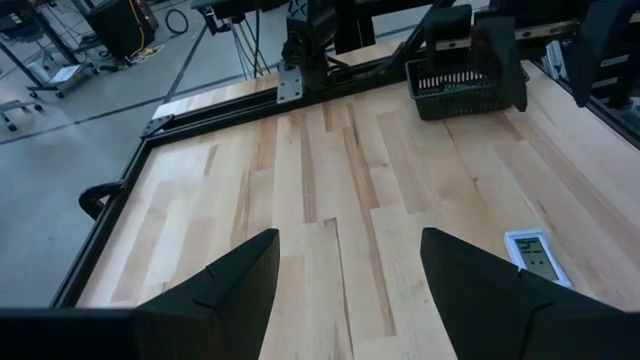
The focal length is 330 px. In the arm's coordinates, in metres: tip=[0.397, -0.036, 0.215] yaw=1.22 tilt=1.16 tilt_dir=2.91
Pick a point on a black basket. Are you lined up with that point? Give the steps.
Black basket: at (454, 91)
Where the gripper would land, going straight down: below the picture
Error right in the picture ≈ 0.133 m
Error up in the picture ≈ 0.347 m
Picture right, in the arm's axes = (cos(yaw), sin(yaw)) = (cos(1.22), sin(1.22)) = (0.344, 0.939)
Picture up, in the arm's axes = (-sin(yaw), cos(yaw)) = (-0.939, 0.344)
Move = error right × picture right + error up × picture up = 0.133 × (0.344, 0.939) + 0.347 × (-0.939, 0.344) = (-0.280, 0.244) m
New position = tip + move = (0.397, -0.036) + (-0.280, 0.244) = (0.117, 0.208) m
Distance to move = √((-0.280)² + 0.244²) = 0.371 m
Lined up (within 0.02 m)? 0.371 ≥ 0.02, so no
